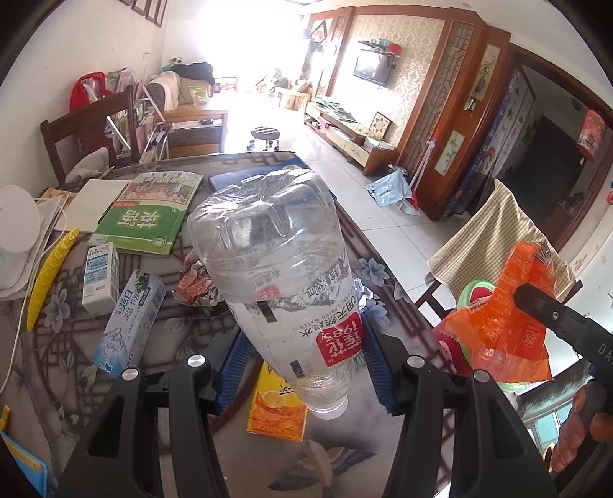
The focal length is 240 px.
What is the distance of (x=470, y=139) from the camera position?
5.157ft

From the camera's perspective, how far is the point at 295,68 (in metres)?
3.680

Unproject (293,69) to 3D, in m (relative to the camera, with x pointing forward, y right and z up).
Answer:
(3.684, -0.283, 3.891)

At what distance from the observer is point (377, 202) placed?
2149 mm

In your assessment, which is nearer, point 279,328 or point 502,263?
point 279,328

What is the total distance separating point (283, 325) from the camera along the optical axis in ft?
0.291

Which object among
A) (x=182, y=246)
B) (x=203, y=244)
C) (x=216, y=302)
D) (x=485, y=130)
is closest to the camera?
(x=203, y=244)

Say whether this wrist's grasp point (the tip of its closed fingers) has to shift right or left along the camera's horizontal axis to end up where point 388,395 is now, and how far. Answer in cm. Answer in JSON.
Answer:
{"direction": "right", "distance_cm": 2.8}

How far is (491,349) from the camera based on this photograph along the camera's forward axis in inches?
4.83

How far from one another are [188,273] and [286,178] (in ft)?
0.778

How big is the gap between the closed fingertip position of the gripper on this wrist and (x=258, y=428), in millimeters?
150

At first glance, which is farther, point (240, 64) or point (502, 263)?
point (240, 64)

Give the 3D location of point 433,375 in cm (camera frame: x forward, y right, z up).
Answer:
(6.5, 4.3, -4.0)

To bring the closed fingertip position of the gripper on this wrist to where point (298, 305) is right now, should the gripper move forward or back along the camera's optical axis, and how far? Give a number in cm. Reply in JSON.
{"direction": "back", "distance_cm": 4.5}

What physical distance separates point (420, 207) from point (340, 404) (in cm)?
253.7

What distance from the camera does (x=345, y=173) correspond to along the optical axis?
2.435 metres

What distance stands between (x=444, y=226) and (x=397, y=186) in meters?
0.686

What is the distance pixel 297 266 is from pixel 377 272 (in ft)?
1.205

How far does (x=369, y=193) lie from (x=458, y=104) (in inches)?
53.18

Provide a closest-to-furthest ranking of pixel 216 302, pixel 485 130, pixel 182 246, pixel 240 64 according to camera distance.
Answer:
pixel 216 302
pixel 182 246
pixel 485 130
pixel 240 64

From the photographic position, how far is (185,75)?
81.35 inches

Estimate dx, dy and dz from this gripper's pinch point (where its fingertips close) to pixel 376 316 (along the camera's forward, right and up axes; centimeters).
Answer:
(22.4, 10.9, -5.7)

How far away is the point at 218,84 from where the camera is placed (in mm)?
3998

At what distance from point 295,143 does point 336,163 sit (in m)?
0.636

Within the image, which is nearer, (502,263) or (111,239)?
(111,239)

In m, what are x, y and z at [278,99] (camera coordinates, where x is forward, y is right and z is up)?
(3.826, -0.560, 3.099)

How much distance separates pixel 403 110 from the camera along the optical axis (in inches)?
85.26
